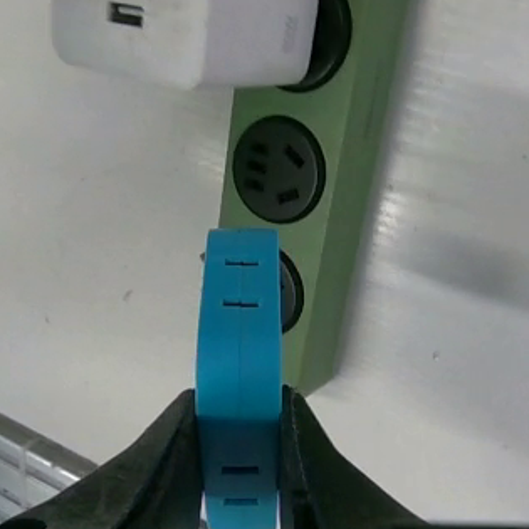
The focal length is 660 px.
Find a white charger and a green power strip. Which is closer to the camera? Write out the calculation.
White charger: pixel (172, 19), depth ≈ 16.4 cm
Green power strip: pixel (306, 175), depth ≈ 22.3 cm
Compare the depths: 16.4 < 22.3
Closer: white charger
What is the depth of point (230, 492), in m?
0.09
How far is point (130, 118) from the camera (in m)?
0.28
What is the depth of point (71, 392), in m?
0.35
